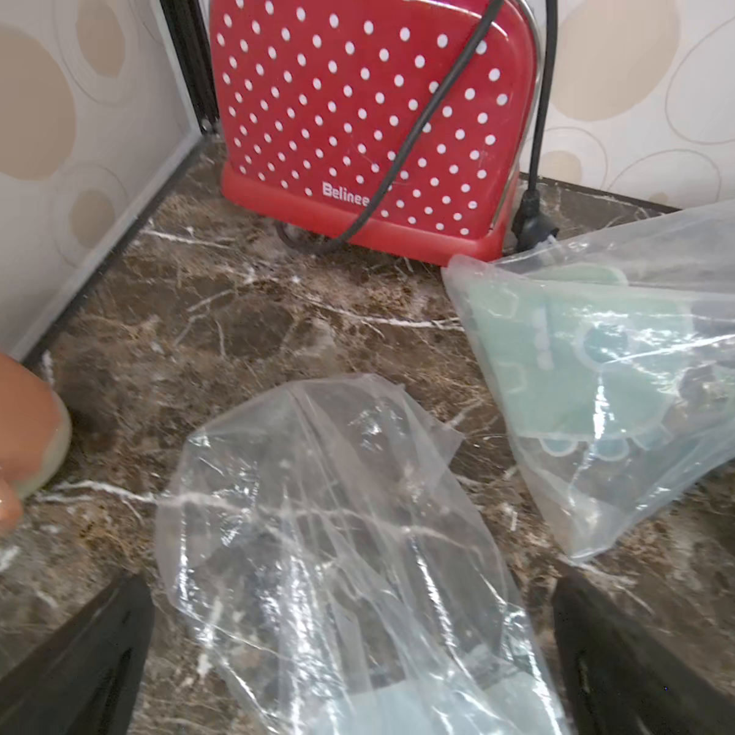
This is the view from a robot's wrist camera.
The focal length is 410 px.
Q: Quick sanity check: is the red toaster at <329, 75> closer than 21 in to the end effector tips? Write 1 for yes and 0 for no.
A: 1
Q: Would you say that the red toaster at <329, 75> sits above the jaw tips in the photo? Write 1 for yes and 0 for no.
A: 1
